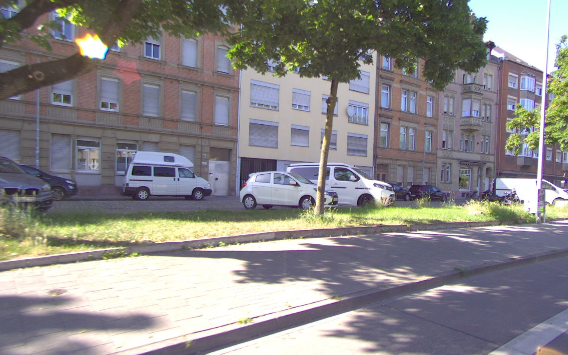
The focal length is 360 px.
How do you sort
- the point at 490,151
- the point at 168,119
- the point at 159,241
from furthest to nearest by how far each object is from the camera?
the point at 490,151 > the point at 168,119 > the point at 159,241

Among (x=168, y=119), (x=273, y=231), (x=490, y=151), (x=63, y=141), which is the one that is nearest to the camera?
(x=273, y=231)

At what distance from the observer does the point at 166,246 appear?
6.23 metres

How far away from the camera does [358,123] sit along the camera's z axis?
3194 centimetres

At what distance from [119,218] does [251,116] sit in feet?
62.1

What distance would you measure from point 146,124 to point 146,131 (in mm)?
363

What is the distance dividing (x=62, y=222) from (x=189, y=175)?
1279 centimetres

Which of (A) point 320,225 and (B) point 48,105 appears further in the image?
(B) point 48,105

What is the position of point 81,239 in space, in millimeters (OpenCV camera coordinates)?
(-3346, 994, 5991)

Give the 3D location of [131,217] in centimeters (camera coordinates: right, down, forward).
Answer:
(-359, 90, 850)

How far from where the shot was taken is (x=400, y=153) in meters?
35.0

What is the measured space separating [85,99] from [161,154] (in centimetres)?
561

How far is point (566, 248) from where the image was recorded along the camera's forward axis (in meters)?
8.57

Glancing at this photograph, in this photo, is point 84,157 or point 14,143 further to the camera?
point 84,157

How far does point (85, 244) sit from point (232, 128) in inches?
795

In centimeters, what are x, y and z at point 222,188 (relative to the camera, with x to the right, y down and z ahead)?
(-434, 78, 2548)

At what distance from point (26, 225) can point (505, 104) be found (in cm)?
4884

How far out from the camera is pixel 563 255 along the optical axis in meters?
8.24

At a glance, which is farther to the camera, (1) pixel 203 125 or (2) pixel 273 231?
(1) pixel 203 125

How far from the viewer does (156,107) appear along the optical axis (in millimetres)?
22905

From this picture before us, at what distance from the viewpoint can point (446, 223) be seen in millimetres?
10887

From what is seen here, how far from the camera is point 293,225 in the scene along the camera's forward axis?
8345 millimetres

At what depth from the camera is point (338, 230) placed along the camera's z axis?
876 cm
